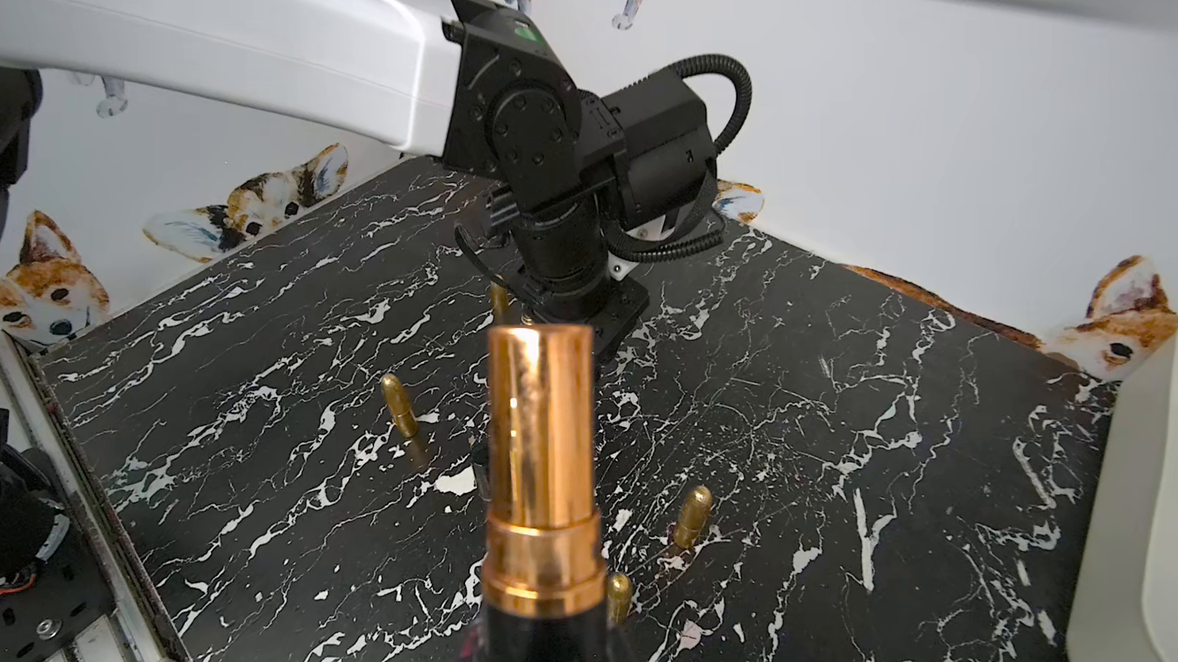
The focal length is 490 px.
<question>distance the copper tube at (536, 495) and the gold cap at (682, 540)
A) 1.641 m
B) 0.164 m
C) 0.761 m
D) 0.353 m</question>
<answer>D</answer>
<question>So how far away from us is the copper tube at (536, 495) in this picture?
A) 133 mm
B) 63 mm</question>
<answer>B</answer>
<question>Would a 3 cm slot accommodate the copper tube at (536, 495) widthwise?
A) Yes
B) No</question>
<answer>A</answer>
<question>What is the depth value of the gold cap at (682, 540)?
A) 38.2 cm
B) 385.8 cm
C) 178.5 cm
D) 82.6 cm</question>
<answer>A</answer>
